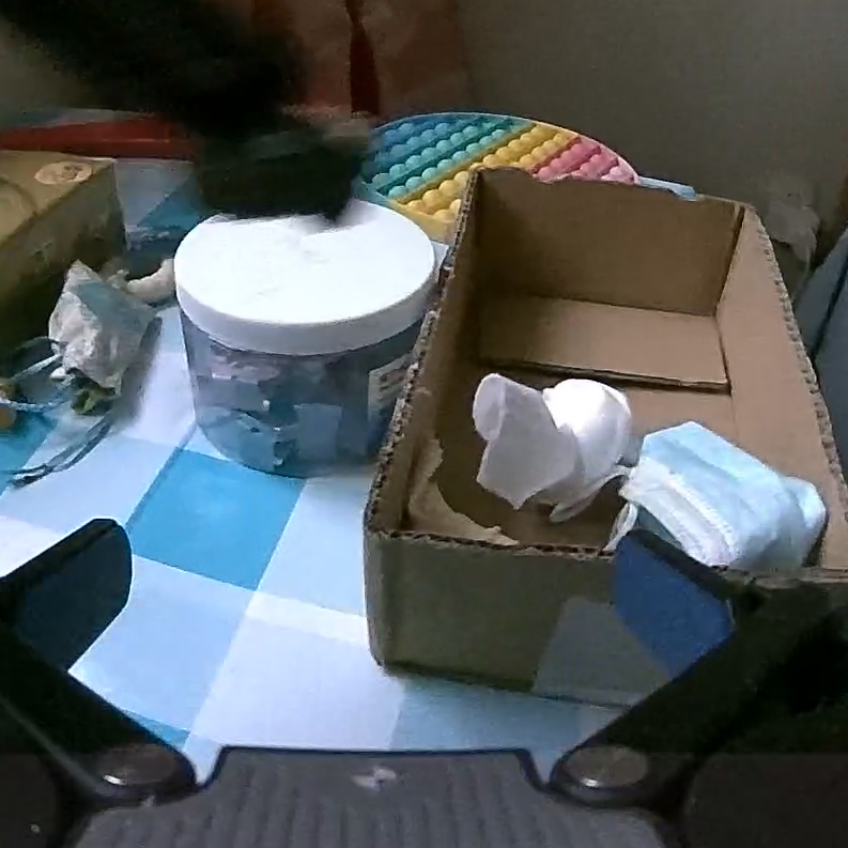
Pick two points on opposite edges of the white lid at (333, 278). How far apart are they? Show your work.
True span ≈ 9.0 cm
Endpoints: (178, 295), (434, 268)
Apparent span = √((434 - 178)² + (295 - 268)²) = 257 px
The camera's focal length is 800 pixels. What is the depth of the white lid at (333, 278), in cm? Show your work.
Depth = focal length · true span / apparent span = 800 · 9.0 / 257 = 28.0 cm
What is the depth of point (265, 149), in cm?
10.2
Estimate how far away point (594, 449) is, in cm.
25.3
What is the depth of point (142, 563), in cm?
25.4
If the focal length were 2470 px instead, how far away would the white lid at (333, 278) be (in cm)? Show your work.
Depth = focal length · true span / apparent span = 2470 · 9.0 / 257 = 86.5 cm
